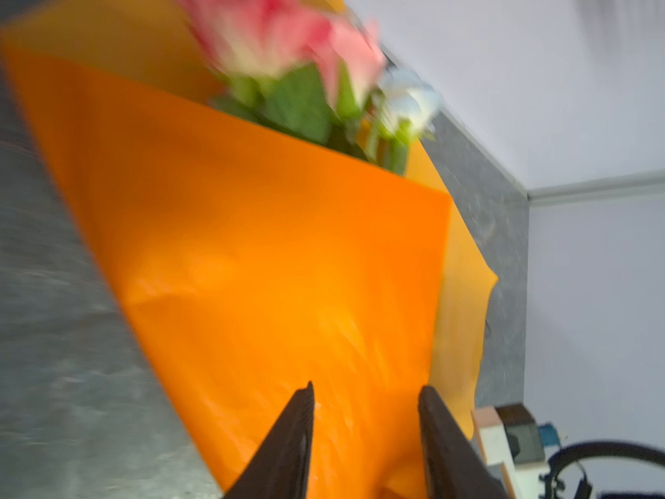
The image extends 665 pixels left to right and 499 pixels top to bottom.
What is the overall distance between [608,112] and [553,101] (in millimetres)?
92

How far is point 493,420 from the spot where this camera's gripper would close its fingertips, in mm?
192

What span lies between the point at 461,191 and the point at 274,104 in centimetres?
36.1

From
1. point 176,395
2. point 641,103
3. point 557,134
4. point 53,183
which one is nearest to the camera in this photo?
point 53,183

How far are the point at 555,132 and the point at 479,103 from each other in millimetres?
166

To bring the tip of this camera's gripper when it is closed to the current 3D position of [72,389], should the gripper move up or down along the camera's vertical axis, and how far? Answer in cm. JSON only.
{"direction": "down", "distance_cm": 2.0}

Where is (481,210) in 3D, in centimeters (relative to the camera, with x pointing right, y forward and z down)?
(26.9, 47.9, -6.6)

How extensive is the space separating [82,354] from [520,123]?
58.5 cm

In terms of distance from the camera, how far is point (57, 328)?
16.1 cm

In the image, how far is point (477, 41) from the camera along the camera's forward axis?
317mm

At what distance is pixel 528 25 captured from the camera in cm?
29.1

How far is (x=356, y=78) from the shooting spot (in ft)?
0.604

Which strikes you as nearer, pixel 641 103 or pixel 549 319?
pixel 641 103

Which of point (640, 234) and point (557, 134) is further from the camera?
point (640, 234)

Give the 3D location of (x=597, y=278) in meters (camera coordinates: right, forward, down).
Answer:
(0.590, 0.568, 0.061)

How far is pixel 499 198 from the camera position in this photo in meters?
0.539

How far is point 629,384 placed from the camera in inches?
20.25

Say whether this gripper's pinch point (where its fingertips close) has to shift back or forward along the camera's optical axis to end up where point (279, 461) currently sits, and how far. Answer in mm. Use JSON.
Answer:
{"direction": "back", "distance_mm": 28}

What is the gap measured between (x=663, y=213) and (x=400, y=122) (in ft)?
2.177

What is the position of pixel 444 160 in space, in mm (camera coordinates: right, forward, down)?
(168, 402, -124)

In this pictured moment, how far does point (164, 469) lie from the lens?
18.8 cm

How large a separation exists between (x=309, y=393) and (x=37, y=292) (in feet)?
0.513

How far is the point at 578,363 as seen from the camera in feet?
1.883

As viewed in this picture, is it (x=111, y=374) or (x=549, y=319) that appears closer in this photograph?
(x=111, y=374)

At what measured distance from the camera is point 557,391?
593 millimetres

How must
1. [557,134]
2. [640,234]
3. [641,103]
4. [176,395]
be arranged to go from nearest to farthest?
[176,395] < [641,103] < [557,134] < [640,234]

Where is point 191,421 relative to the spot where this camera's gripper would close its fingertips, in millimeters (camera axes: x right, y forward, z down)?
(-96, 92, 51)
